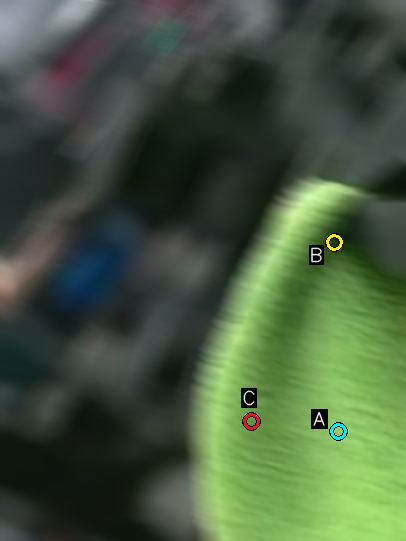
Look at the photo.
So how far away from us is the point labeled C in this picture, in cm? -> 10.0 centimeters.
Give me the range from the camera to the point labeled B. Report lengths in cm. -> 10.0 centimeters.
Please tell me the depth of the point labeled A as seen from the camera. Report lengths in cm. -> 9.7 centimeters.
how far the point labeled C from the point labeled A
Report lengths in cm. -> 1.4 centimeters.
